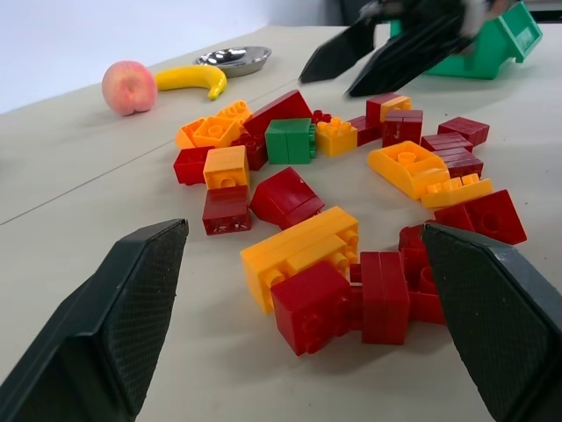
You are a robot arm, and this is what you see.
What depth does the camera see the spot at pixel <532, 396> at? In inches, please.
2.5 inches
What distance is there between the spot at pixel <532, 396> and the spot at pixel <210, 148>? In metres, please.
0.273 metres
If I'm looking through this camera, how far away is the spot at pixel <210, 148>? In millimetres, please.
298 millimetres
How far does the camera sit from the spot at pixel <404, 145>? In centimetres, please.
26.8 centimetres
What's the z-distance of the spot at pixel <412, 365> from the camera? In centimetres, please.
15.1 centimetres
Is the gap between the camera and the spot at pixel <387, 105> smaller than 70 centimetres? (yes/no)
Yes
